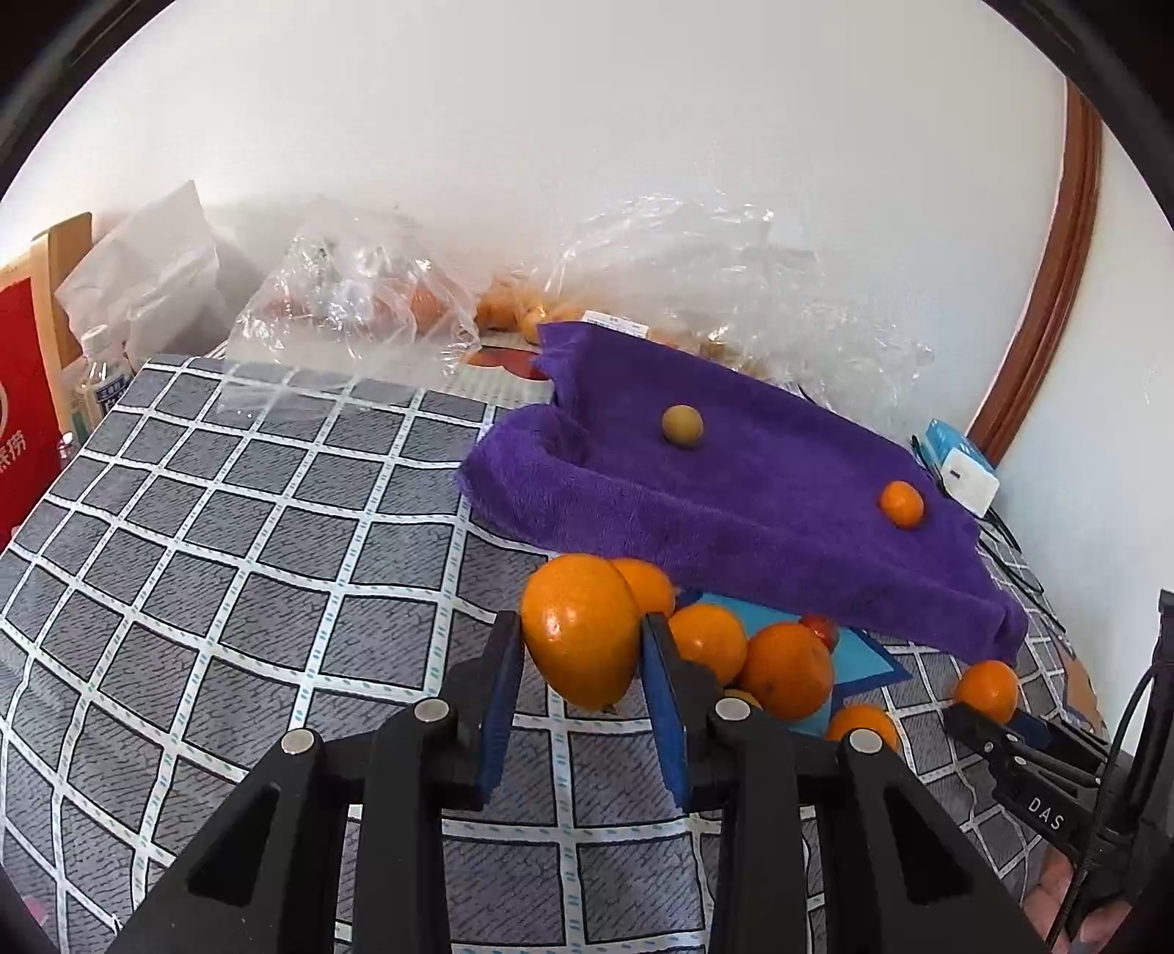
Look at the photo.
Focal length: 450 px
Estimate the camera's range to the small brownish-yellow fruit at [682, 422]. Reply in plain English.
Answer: The small brownish-yellow fruit at [682, 422] lies at roughly 27 centimetres from the camera.
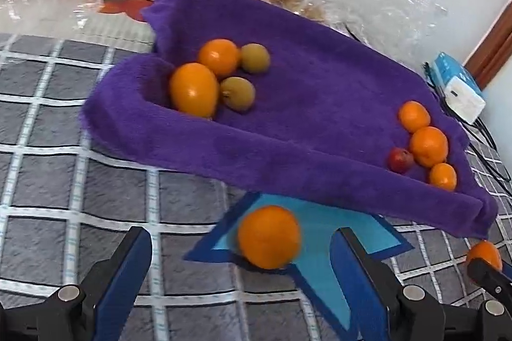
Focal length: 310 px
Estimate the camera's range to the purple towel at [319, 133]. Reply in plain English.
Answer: The purple towel at [319, 133] lies at roughly 24 centimetres from the camera.
